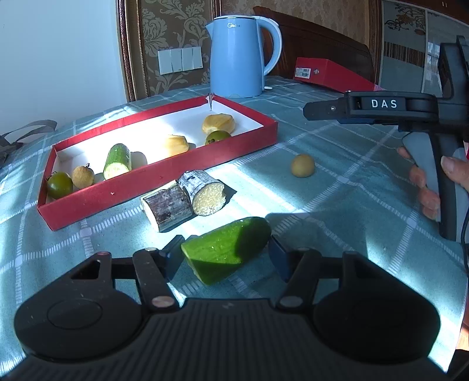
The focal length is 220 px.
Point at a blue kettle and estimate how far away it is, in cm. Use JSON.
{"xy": [238, 72], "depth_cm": 51.4}
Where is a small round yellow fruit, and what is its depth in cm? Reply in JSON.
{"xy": [303, 163], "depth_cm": 23.6}
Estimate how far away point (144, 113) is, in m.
0.36
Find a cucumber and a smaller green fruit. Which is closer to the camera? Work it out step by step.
Cucumber: pixel (215, 254), depth: about 12.0 cm
Smaller green fruit: pixel (217, 135), depth: about 26.2 cm
Depths: 12.0 < 26.2
Answer: cucumber
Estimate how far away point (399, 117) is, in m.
0.13
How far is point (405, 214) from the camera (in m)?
0.18
